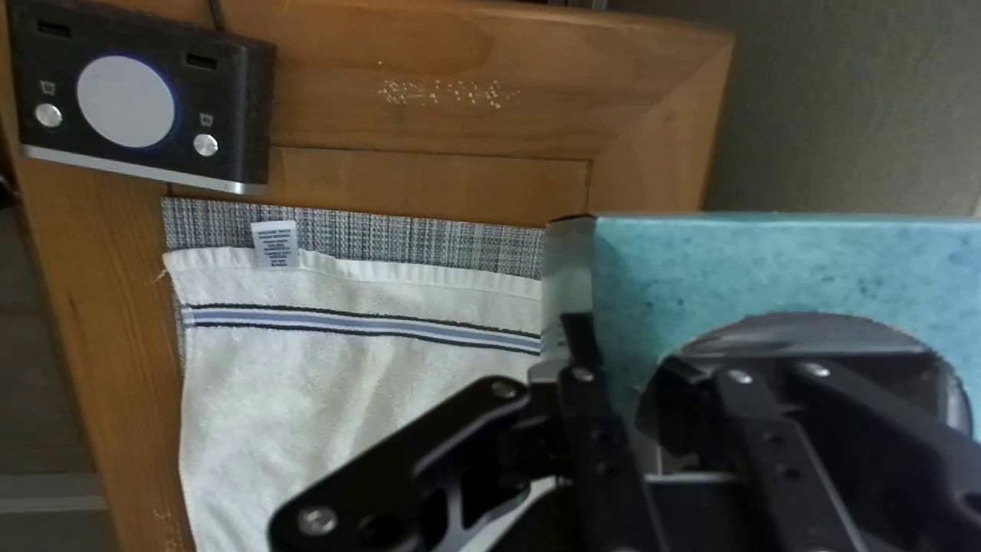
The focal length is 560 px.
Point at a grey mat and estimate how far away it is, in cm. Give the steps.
Position in the image: (399, 238)
Endpoints: (348, 259), (352, 212)
Size in the image = sqrt((352 - 348)**2 + (259 - 212)**2) = 47 px
True size ~ 3.1 cm
Distance from the camera = focal length * true size / size in the image = 560 * 3.1 / 47 = 36.9 cm
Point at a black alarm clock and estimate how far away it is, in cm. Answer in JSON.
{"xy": [138, 99], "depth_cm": 24.6}
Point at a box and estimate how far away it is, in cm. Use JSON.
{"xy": [796, 267], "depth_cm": 14.0}
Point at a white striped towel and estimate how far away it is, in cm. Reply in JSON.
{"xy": [338, 384], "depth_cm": 39.2}
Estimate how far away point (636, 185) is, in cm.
36.5
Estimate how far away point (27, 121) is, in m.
0.25
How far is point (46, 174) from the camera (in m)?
0.32
